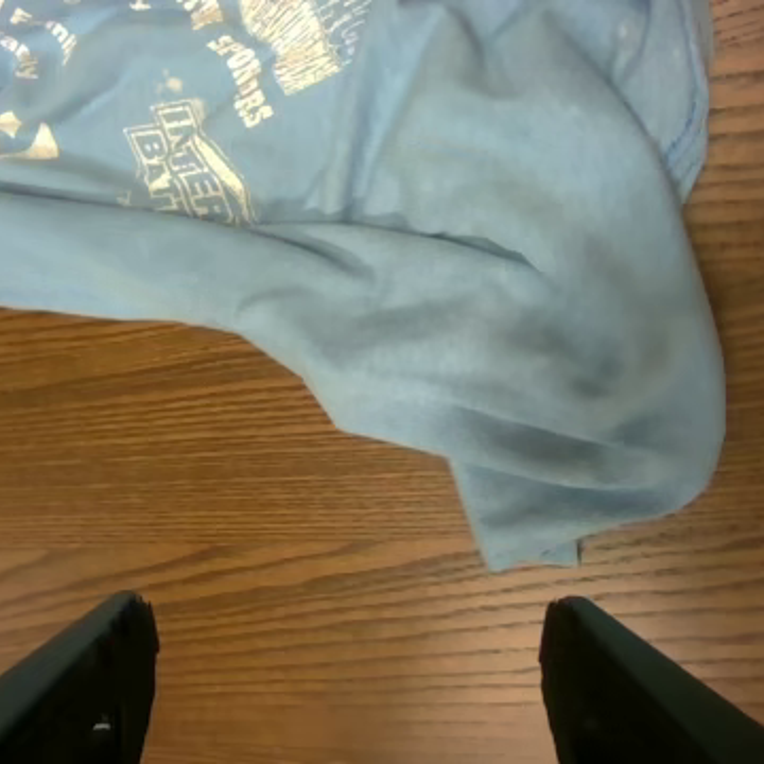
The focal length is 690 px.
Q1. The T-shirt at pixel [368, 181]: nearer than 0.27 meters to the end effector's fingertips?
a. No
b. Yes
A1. b. Yes

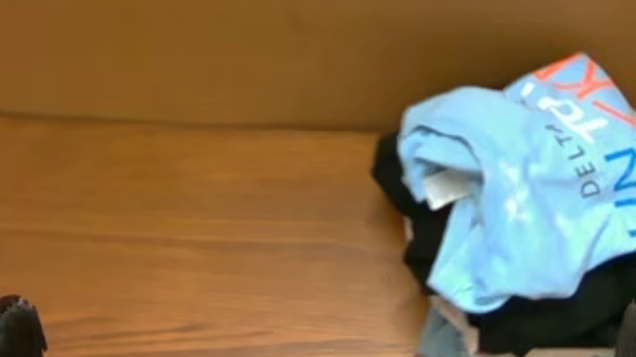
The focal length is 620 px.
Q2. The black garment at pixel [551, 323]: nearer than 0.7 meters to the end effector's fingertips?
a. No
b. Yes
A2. b. Yes

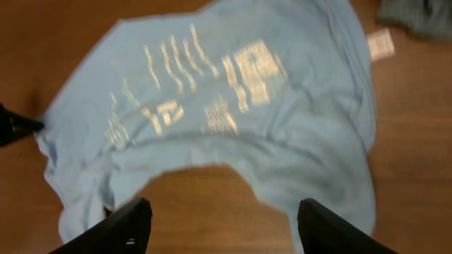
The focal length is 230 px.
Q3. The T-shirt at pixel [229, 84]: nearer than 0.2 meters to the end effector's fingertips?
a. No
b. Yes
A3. a. No

